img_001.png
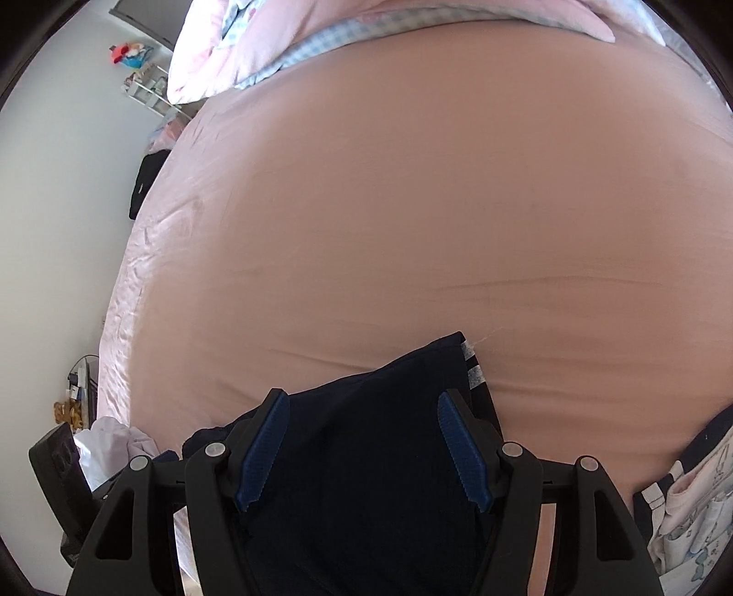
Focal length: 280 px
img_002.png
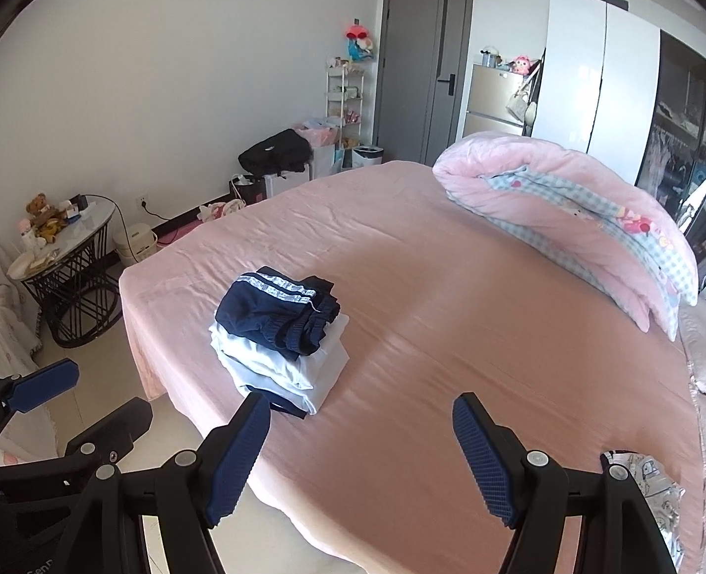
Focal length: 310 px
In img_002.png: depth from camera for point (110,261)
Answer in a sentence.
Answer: The camera is 143.4 centimetres from point (110,261).
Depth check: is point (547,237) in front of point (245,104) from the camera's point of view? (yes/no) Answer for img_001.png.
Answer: Yes
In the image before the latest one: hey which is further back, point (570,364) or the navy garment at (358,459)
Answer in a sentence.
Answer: The navy garment at (358,459) sits farther back.
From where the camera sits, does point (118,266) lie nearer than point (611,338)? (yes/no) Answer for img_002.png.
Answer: No
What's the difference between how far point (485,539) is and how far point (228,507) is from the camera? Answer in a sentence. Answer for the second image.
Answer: That's about 18.7 centimetres.
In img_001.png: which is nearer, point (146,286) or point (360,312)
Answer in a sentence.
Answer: Point (360,312) is closest.
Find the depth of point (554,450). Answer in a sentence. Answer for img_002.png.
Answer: That's 34.9 centimetres.
